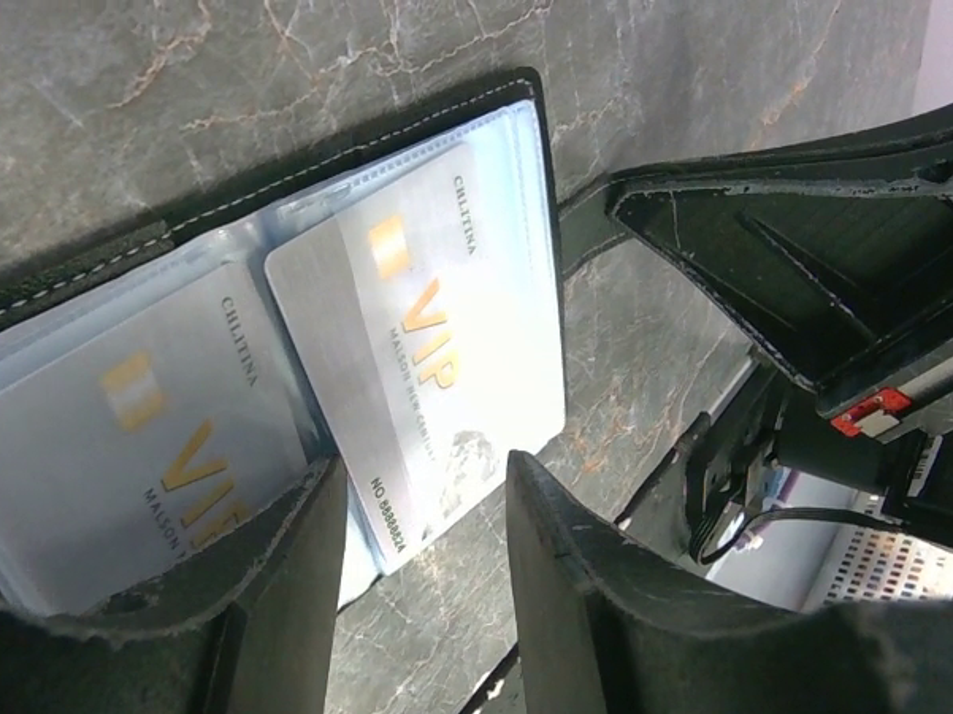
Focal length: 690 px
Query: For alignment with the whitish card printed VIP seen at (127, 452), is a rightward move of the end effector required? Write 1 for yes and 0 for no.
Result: 0
